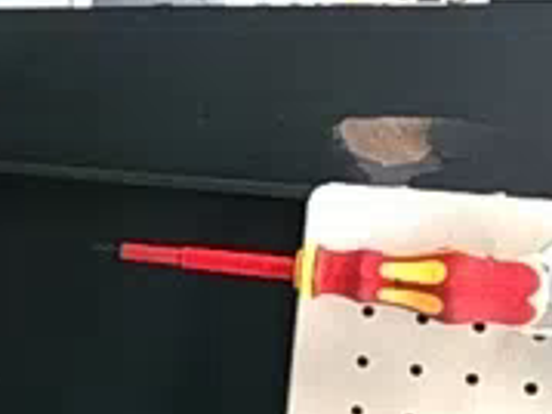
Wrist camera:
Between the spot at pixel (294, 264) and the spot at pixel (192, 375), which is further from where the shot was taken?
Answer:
the spot at pixel (192, 375)
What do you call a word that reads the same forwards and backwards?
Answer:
It is called a palindrome.
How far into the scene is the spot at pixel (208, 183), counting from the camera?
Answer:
around 15.9 inches
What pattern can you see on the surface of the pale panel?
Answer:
It has rows of small dark dots that look like holes.
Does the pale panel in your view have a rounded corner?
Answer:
Yes, its upper left corner is rounded.
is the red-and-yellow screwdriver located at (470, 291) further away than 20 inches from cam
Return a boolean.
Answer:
false
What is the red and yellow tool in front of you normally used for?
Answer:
Turning screws
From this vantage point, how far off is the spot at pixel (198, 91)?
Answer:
around 17.2 inches
